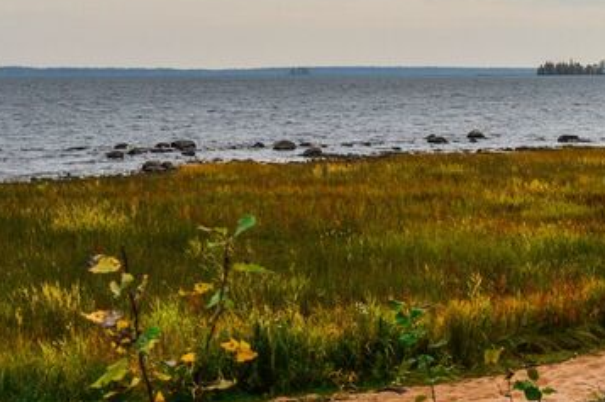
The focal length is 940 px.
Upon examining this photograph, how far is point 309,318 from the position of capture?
42.4ft

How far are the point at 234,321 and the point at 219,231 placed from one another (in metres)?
8.20

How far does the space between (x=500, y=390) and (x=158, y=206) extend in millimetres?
17195

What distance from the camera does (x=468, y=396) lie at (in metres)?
10.6

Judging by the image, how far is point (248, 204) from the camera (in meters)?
25.7

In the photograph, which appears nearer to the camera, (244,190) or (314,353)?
(314,353)

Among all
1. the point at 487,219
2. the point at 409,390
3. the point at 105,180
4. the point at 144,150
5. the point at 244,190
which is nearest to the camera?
the point at 409,390

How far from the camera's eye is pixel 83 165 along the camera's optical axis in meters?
52.4

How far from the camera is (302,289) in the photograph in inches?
578

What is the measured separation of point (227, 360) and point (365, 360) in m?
1.85

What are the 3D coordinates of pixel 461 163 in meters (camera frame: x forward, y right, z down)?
(38.69, 6.64, -1.55)

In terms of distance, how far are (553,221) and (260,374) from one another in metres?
12.0

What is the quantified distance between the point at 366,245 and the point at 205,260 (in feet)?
12.7

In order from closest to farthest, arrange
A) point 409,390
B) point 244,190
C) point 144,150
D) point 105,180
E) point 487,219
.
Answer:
point 409,390
point 487,219
point 244,190
point 105,180
point 144,150

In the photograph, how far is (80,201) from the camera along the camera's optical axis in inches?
1098

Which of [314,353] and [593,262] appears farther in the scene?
[593,262]

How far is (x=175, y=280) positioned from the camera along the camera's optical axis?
15.9 meters

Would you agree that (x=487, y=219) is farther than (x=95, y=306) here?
Yes

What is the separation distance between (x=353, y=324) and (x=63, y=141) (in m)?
65.1

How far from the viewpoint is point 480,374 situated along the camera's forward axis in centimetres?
1154

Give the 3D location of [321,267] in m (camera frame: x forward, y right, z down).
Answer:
(16.77, 0.35, 1.15)

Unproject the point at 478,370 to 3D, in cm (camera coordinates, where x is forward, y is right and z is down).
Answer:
(1164, 217, 207)

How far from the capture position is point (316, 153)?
56.6 meters
